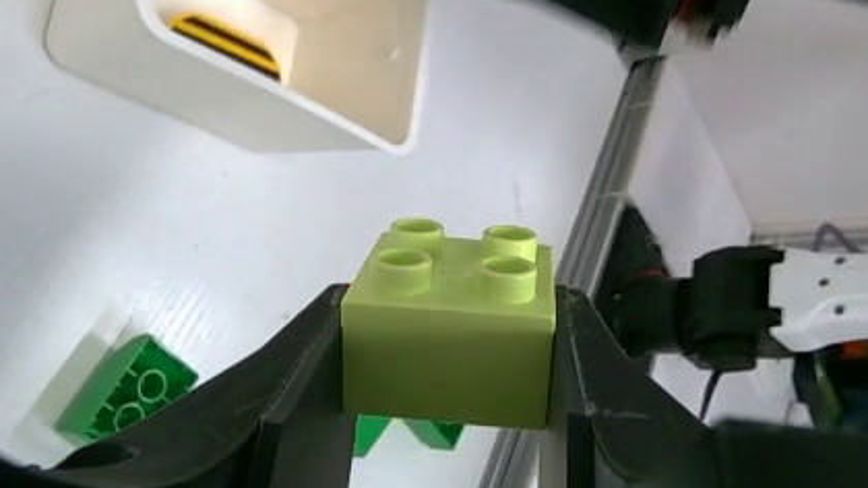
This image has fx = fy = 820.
**From this vantage point, how far off is the pale yellow-green plastic brick? Round it. Don't use digits.**
twelve centimetres

**check: width of the pale yellow-green plastic brick < 7 centimetres?**
yep

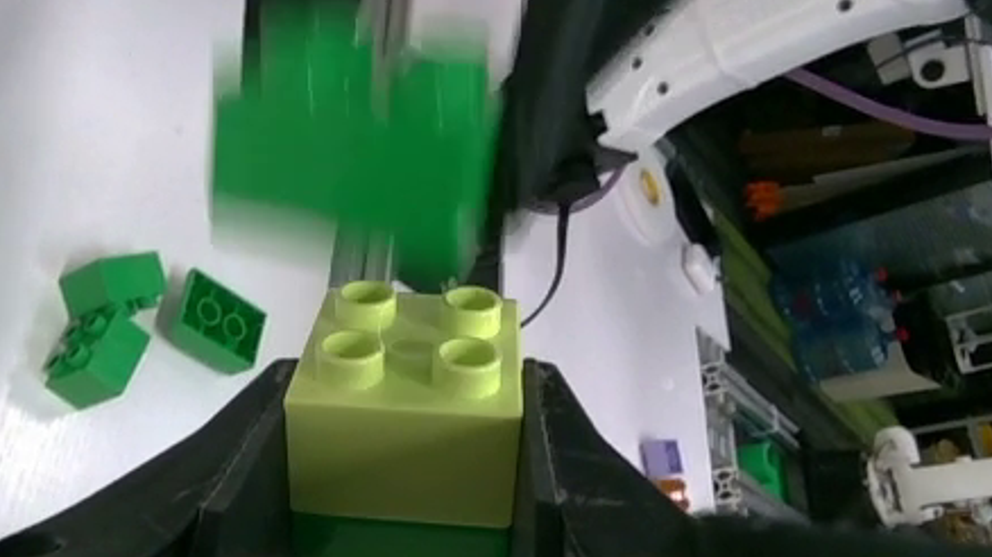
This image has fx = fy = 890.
**From this vantage point, how far off is the pale yellow-green plastic brick? Round it. Don't use digits.**
twelve centimetres

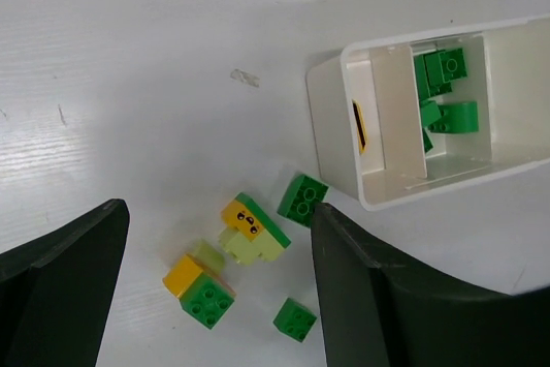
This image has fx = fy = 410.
**From this vantage point, how far off is the dark green lego at column 294, row 320? Round it. Don't use digits.**
forty-two centimetres

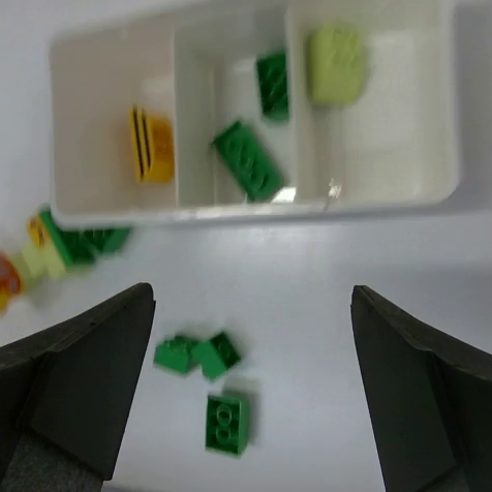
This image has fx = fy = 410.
**From this vantage point, how far off is the green brick at column 226, row 435? Round it. Don't use digits.**
thirty-three centimetres

